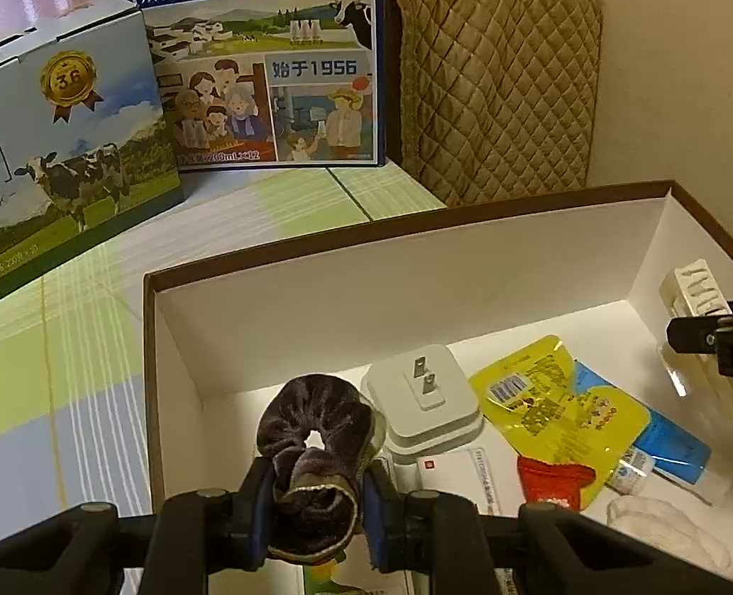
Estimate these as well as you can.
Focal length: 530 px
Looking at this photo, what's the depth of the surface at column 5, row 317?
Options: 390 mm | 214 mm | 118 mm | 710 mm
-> 390 mm
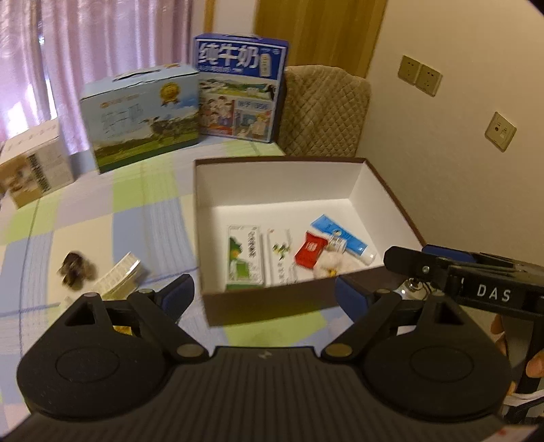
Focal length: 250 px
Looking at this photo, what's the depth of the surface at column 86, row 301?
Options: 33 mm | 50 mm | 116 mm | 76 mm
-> 76 mm
